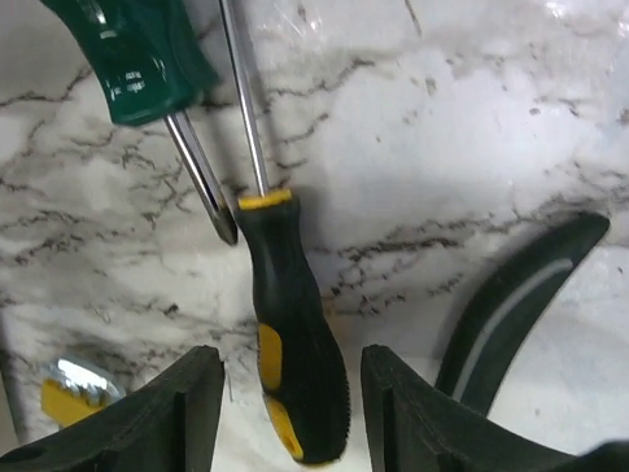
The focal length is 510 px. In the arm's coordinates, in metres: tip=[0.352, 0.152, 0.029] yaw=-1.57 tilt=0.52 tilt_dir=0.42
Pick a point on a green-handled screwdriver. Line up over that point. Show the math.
Green-handled screwdriver: at (129, 22)
Spot straight below the gripper: (291, 357)
Offset right in the image: about -0.030 m
Offset up in the image: about 0.087 m
Image right, in the arm's axes = (cos(yaw), sin(yaw)) = (cos(-1.57), sin(-1.57)) = (0.001, -1.000)
Image up, in the arm's axes = (-sin(yaw), cos(yaw)) = (1.000, 0.001)
Move = offset right * image right + offset up * image up = -0.030 * (0.001, -1.000) + 0.087 * (1.000, 0.001) = (0.087, 0.030) m
Target = tip + move = (0.352, 0.152) + (0.087, 0.030) = (0.439, 0.182) m
Distance to move = sqrt(0.087^2 + 0.030^2) = 0.092 m
Lined up before moving (within 0.02 m)? 0.092 >= 0.02, so no
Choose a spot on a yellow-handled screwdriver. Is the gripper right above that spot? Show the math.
Yellow-handled screwdriver: at (301, 359)
Spot straight below the gripper: (291, 357)
Offset right in the image: about 0.005 m
Offset up in the image: about 0.005 m
Image right, in the arm's axes = (cos(yaw), sin(yaw)) = (cos(-1.57), sin(-1.57)) = (0.001, -1.000)
Image up, in the arm's axes = (-sin(yaw), cos(yaw)) = (1.000, 0.001)
Move = offset right * image right + offset up * image up = 0.005 * (0.001, -1.000) + 0.005 * (1.000, 0.001) = (0.005, -0.005) m
Target = tip + move = (0.352, 0.152) + (0.005, -0.005) = (0.357, 0.147) m
Distance to move = sqrt(0.005^2 + (-0.005)^2) = 0.007 m
Lined up (within 0.02 m)? 0.007 < 0.02, so yes
